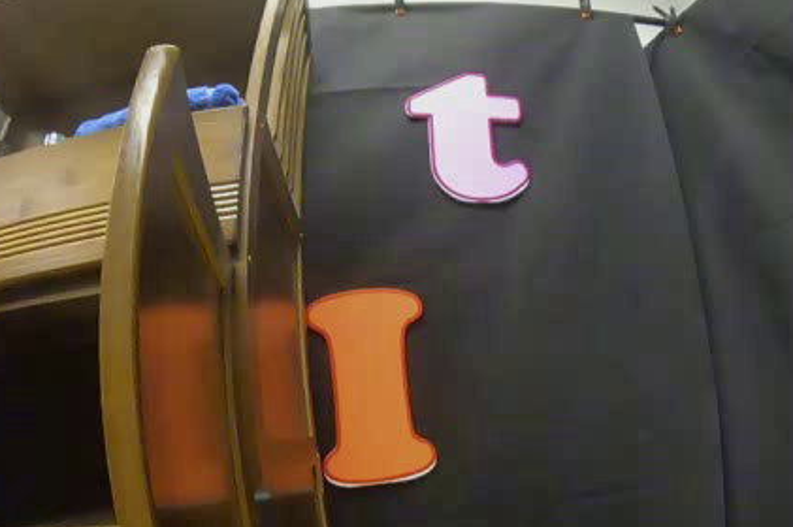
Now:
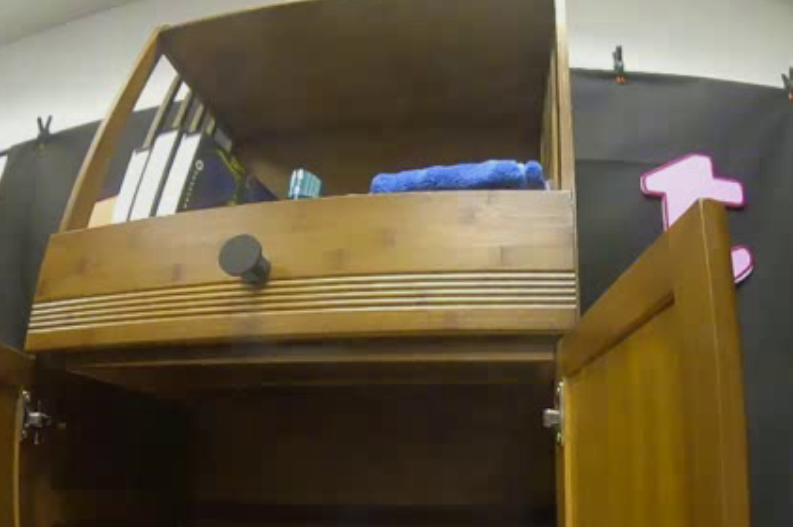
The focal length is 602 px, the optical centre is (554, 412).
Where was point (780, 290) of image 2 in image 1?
[562, 203]
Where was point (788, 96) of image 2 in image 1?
[581, 15]
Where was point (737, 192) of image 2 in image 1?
[514, 109]
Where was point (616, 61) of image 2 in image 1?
out of view
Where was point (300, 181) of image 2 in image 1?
[56, 144]
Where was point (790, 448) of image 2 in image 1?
[577, 370]
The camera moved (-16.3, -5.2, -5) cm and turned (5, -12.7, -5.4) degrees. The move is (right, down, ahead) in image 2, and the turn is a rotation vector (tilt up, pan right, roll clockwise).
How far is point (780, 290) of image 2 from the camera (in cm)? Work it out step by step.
In image 1: (562, 203)
Lens distortion: too large to triangulate
Depth by eye ≈ 107.8 cm
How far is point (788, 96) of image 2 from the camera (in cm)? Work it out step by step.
In image 1: (581, 15)
Lens distortion: too large to triangulate
Depth by eye ≈ 120.2 cm
